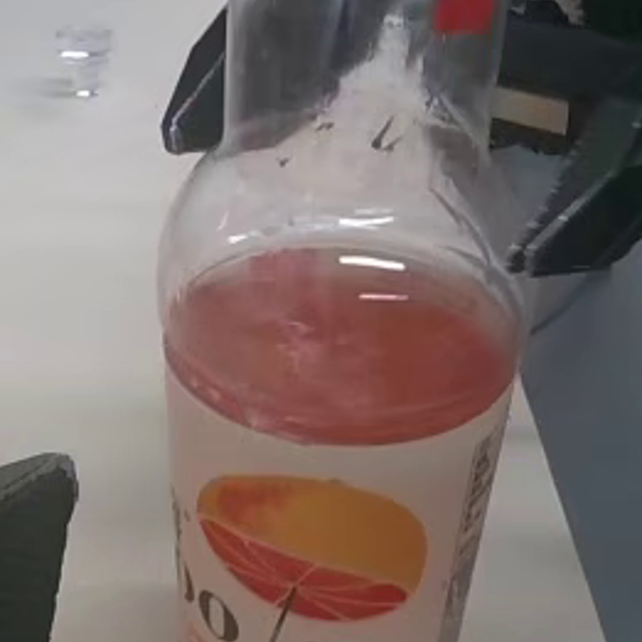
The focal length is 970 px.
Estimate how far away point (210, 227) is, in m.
0.151
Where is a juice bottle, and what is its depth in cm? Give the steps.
Position in the image: (323, 525)
Opposite edges: (160, 293), (519, 304)
Apparent size = √((519 - 160)² + (304 - 293)²) = 359 px
Physical size ≈ 5.7 cm
Depth = focal length · physical size / apparent size = 970 · 5.7 / 359 = 15.4 cm
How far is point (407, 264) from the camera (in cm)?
14.5
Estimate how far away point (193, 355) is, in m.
0.154
